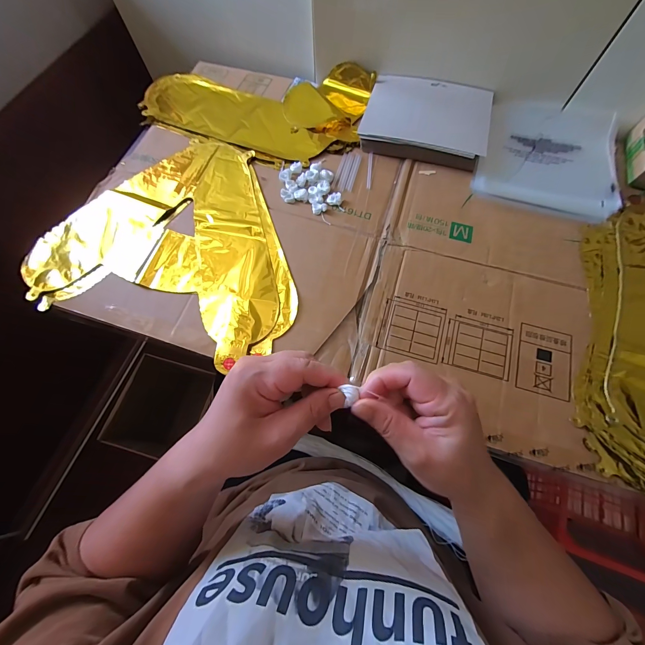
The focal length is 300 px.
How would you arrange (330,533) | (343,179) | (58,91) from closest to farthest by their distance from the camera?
(330,533) → (343,179) → (58,91)

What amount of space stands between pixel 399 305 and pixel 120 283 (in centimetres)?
40.9

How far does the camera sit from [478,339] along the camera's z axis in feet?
1.32

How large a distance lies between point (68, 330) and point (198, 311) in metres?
0.93

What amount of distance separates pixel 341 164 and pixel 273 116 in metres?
0.18

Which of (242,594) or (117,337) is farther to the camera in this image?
(117,337)

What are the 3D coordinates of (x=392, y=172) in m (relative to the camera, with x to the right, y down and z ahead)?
(0.120, -0.259, 0.516)

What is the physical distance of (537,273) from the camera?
437 millimetres

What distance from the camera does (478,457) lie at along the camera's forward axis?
20.5 centimetres

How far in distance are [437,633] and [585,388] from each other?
33.9 cm

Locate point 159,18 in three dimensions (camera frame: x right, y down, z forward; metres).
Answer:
(-0.401, -0.746, 0.737)

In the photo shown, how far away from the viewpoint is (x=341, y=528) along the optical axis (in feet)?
1.12

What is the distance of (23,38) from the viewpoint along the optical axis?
0.72m

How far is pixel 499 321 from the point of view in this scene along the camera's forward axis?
410 mm

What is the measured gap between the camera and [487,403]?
377 millimetres

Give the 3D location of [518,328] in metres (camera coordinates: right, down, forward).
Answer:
(0.265, 0.009, 0.407)

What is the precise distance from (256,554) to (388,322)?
29.3 cm

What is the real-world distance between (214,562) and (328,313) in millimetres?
288

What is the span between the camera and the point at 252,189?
495mm

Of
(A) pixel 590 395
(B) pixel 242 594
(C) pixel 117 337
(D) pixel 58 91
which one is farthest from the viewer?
(C) pixel 117 337

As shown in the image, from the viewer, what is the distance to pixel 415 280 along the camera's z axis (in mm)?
434

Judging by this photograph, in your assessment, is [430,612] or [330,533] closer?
[430,612]

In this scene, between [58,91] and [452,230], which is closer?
[452,230]
